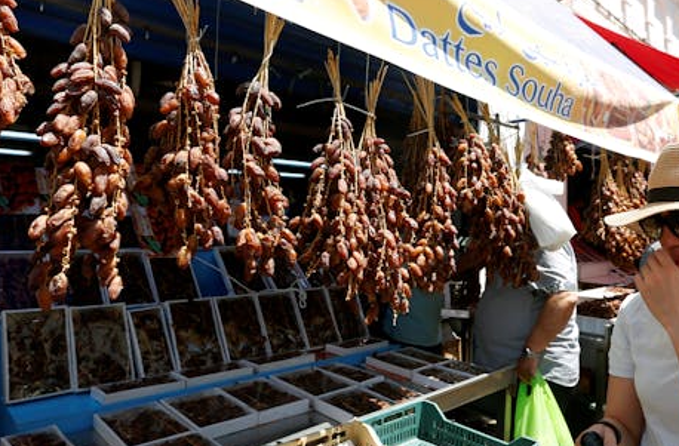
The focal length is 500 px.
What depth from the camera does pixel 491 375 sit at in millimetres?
3278

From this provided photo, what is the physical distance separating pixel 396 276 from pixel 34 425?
6.94ft

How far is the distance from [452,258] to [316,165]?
1086 mm

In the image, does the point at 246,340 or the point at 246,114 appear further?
the point at 246,340

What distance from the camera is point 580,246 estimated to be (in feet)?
23.6

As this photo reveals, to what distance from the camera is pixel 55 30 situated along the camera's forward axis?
2773 mm

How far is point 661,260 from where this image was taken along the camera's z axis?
154 cm

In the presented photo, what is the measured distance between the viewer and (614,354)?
1963 mm

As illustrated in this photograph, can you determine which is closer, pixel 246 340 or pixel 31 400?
pixel 31 400

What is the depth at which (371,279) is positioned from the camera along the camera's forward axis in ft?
8.16

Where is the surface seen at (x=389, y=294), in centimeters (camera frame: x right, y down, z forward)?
(25, 36, 257)

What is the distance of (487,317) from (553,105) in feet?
5.39

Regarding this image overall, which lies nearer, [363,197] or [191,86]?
[191,86]

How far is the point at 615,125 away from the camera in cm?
356

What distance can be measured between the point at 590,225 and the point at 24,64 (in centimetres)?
562

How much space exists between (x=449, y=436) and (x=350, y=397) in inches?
26.3

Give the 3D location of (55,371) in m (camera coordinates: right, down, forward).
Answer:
(-1.69, 0.88, 2.98)

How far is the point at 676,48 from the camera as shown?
13.7 m

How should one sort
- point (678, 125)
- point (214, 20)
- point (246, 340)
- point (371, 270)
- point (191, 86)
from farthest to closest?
point (678, 125), point (246, 340), point (214, 20), point (371, 270), point (191, 86)

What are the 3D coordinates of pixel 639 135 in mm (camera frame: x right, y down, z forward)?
(2270, -664, 3837)

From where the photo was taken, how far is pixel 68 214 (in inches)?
57.0

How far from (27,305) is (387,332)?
108 inches

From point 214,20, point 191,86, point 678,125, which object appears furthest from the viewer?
point 678,125
